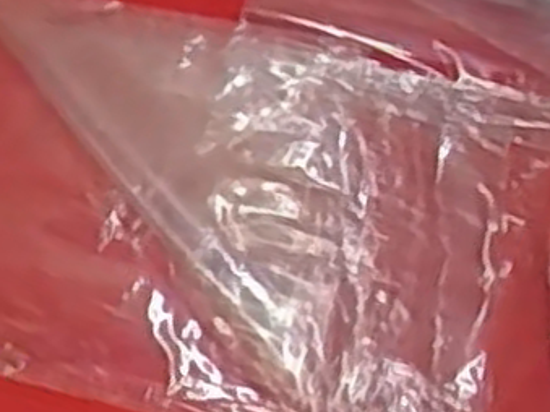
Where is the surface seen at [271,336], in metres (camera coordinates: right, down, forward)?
(-0.002, 0.059, 0.519)

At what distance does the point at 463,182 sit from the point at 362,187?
55mm

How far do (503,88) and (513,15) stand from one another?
0.065 metres

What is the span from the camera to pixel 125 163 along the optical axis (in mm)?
560

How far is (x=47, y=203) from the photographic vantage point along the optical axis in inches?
21.33

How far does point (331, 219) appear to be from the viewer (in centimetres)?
56.4

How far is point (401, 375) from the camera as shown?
515 mm

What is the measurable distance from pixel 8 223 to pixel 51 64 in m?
0.103

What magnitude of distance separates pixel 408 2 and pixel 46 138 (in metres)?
0.236

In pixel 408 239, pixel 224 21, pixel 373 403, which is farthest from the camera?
pixel 224 21

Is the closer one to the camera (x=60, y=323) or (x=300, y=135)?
(x=60, y=323)

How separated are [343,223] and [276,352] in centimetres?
8.2

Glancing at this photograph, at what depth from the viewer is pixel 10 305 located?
51.0 centimetres

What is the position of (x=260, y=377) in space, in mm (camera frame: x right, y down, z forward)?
(-7, 76, 506)

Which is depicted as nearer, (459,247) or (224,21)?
(459,247)

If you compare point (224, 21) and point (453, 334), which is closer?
point (453, 334)

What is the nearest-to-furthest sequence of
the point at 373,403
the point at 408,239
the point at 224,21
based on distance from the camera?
the point at 373,403 → the point at 408,239 → the point at 224,21

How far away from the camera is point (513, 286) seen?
552 mm

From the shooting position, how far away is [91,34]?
604mm

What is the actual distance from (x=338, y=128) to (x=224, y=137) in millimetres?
64

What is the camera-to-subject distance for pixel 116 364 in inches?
19.69

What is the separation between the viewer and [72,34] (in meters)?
0.605

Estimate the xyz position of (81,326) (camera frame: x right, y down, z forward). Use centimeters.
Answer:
(-8.7, 5.4, 50.7)
